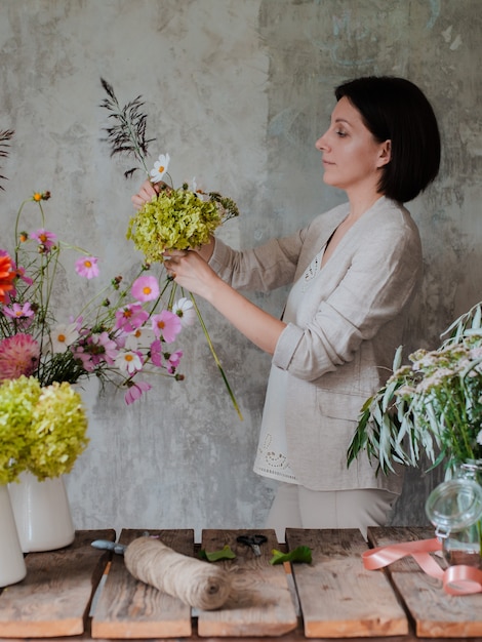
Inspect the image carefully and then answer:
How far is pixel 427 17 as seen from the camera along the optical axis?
296cm

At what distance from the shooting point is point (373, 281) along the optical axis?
91.6 inches

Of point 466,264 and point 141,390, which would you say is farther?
point 466,264

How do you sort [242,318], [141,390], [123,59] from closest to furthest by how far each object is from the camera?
[141,390] < [242,318] < [123,59]

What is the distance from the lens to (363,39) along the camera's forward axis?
9.70ft

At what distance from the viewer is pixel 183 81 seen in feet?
9.76

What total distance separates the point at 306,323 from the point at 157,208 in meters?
0.60

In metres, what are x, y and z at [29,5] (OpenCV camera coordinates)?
(-0.76, -1.13, 2.96)

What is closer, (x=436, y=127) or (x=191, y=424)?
(x=436, y=127)

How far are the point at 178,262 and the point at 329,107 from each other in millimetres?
967

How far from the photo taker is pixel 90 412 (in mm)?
3082

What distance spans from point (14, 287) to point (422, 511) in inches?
78.6

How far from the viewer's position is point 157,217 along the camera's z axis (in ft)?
7.06

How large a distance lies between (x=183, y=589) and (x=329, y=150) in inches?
61.3

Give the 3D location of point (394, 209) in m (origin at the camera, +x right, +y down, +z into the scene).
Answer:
(0.46, -0.33, 2.48)

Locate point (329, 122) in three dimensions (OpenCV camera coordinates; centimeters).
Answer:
(32, -72, 298)

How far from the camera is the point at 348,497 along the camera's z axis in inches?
95.0

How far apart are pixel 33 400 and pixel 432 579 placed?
0.87 metres

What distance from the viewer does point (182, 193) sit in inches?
85.6

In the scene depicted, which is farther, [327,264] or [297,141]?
[297,141]

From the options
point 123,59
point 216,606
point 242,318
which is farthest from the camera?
point 123,59

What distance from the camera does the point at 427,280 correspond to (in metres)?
3.06

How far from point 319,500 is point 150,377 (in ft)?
2.98
